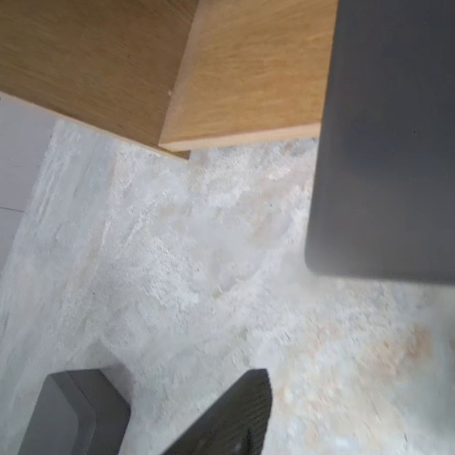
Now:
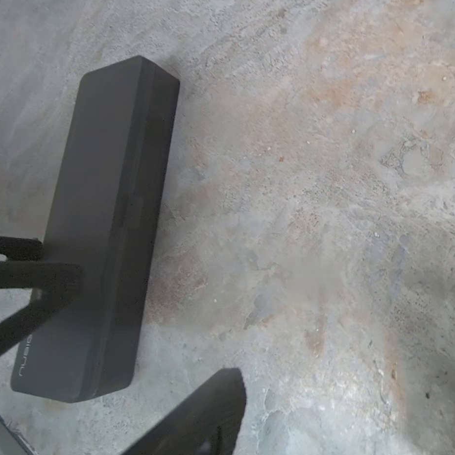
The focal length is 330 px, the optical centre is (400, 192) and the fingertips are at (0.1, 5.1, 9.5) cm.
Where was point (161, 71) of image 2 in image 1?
[110, 393]
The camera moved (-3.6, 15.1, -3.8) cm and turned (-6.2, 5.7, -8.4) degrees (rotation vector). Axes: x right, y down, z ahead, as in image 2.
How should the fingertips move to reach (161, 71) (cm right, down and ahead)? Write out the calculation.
Same point in image 1: (110, 393)
Lens distortion: small
Without the rotation = (110, 393) rotated by (6.2, -5.7, 8.4) degrees = (38, 317)
Parallax in y = 317 − 71 = 246 px
Pixels from centre = 317 − 192 = 125 px
Depth = (focal length × move down − pixels from centre × move ahead) / parallax = (330 × 15.1 − 125 × (-3.8)) / 246 = (4983 − (-475)) / 246 = 5458 / 246 = 22.2 cm
Right of the camera ≈ -16.1 cm
Down from the camera ≈ -7.6 cm
Offset = (right, down, depth) − fingertips = (-16.1, -7.6, 22.2) − (0.1, 5.1, 9.5) = (-16.2, -12.7, 12.7) cm
Would closing now pinch that exact spot? no
